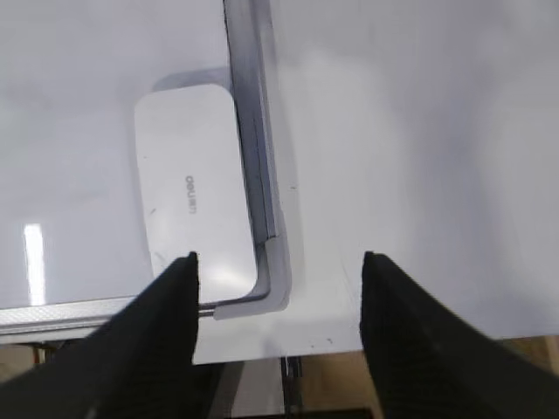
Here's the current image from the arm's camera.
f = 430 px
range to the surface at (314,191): 29.0 cm
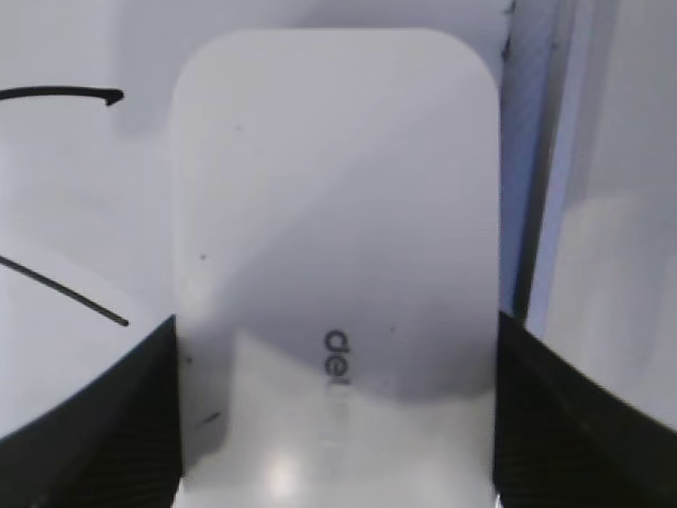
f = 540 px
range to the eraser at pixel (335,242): 9.9 cm
